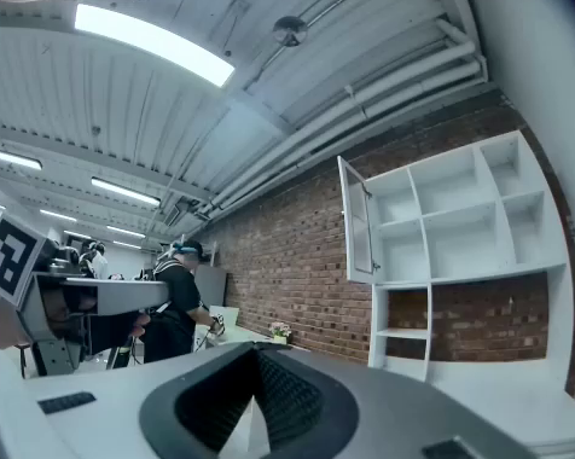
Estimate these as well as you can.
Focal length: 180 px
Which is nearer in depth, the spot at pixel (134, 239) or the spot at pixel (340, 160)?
spot at pixel (340, 160)
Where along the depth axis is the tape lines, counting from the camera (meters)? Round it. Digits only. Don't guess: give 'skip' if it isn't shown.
skip
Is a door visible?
Yep
